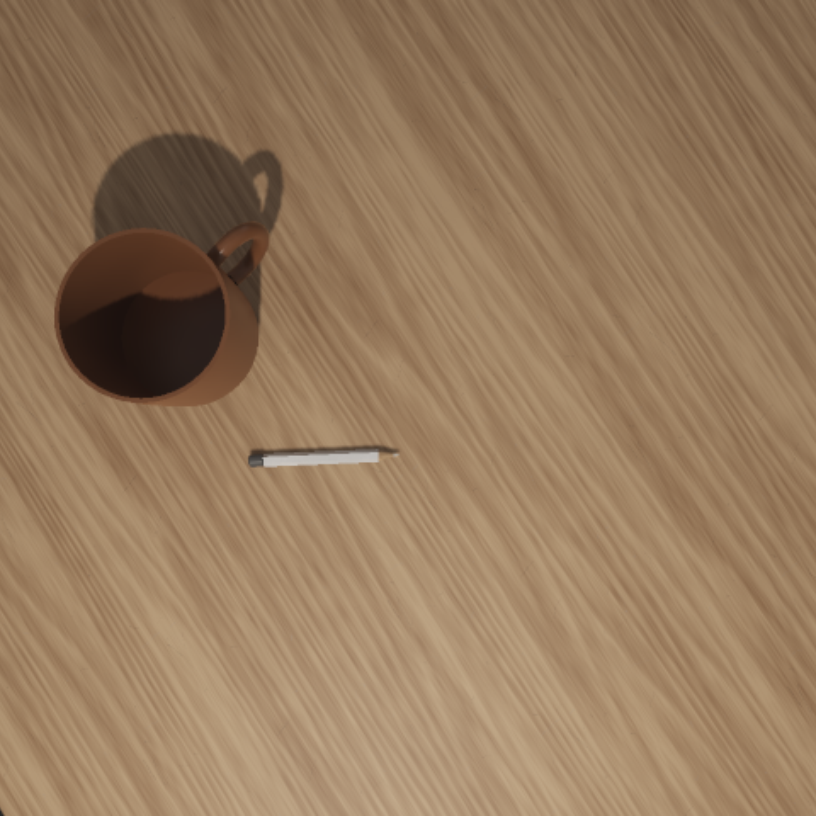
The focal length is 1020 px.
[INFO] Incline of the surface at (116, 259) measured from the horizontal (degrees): 89°
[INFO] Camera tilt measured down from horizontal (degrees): 86°
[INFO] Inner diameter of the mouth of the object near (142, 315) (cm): 9.0 centimetres
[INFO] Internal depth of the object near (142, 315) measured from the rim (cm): 9.4 centimetres
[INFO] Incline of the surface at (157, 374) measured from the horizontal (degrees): 0°
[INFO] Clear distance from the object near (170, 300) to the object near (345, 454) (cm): 4.0 centimetres
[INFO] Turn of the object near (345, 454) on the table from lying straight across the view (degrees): 2°
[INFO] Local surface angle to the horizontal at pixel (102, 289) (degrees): 88°
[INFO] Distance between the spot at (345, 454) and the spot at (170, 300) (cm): 14.9 centimetres
